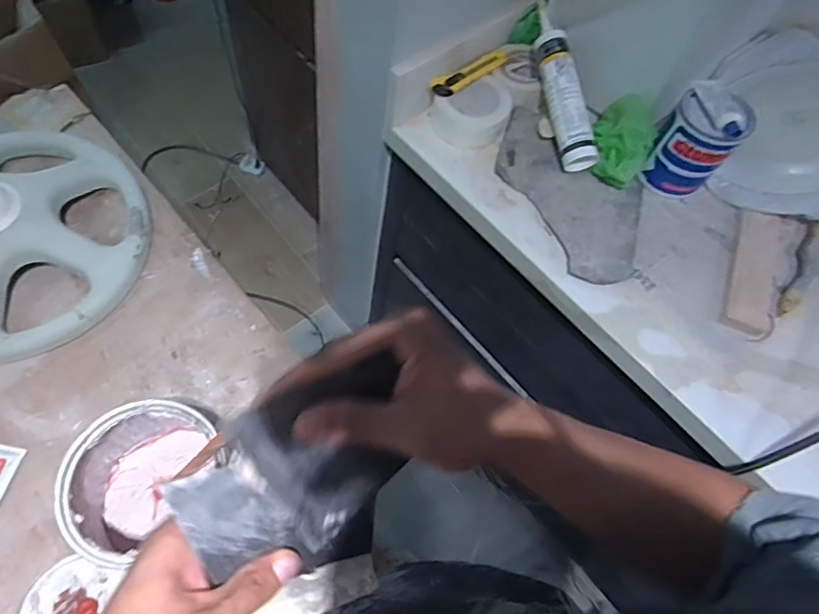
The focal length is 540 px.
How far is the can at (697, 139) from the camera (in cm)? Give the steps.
Edge pixels: (733, 92), (658, 193)
Real size ≈ 17.9 cm
Size in pixels = sqrt((733 - 658)^2 + (193 - 92)^2) = 126 px
Depth = focal length * real size / size in pixels = 540 * 17.9 / 126 = 76.7 cm
